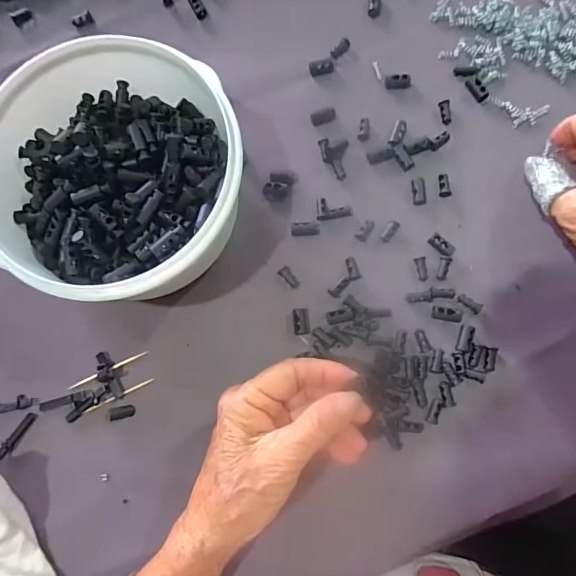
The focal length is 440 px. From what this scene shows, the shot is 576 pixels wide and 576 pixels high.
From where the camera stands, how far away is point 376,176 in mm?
333

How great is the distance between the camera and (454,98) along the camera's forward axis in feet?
1.121

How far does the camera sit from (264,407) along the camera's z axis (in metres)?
0.252

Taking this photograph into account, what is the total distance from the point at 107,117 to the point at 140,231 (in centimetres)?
8.4

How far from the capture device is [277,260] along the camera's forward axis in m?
0.324

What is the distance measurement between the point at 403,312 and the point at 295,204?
0.364 feet

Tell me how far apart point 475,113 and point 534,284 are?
0.133 metres

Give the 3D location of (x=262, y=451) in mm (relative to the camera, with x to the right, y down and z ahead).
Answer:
(-14, 90, 239)

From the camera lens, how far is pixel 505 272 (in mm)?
314

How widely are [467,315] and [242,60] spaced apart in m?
0.259

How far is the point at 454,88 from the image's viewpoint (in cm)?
34.3

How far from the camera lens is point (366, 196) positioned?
33.0 cm

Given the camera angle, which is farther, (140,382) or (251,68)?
(251,68)

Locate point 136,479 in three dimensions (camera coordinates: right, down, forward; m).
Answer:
(-0.105, 0.134, 0.299)

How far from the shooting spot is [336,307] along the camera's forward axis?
0.313m

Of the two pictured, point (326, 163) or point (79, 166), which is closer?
point (79, 166)

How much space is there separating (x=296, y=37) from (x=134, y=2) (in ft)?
0.452

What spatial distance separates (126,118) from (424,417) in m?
0.285

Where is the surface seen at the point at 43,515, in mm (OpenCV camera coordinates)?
(-169, 157, 293)

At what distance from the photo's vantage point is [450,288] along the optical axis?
0.315m

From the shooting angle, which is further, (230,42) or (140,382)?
(230,42)
